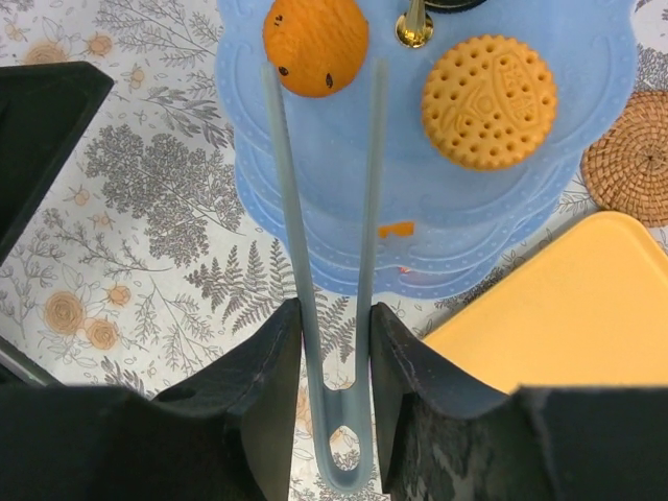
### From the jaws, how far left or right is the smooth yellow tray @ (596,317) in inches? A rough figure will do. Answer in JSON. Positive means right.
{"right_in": 8}

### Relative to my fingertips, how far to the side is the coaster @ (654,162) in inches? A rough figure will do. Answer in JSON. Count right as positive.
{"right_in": 10}

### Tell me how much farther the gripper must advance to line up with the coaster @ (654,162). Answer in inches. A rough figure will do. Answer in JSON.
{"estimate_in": 8}

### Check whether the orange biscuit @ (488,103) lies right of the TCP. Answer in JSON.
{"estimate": true}

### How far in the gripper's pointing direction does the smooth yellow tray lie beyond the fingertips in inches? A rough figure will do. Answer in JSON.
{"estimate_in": 4}

